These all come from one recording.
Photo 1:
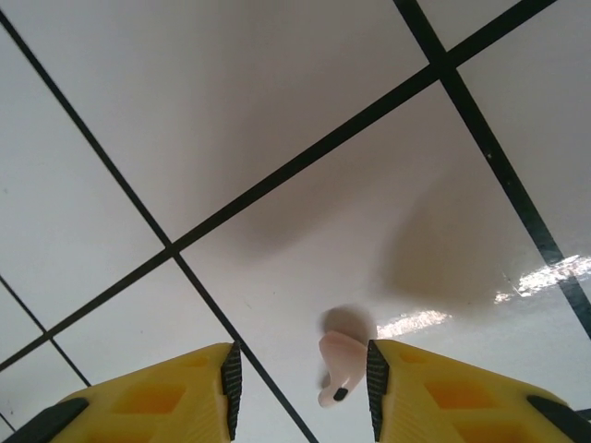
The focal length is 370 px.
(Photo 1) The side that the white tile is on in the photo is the left.
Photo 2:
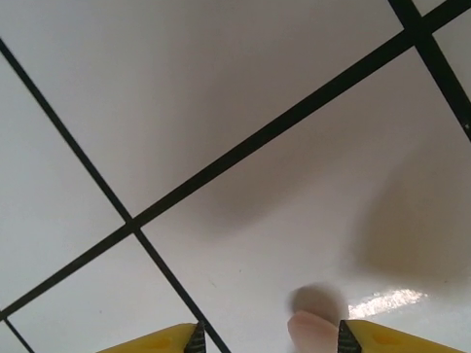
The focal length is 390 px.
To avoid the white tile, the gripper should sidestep right.
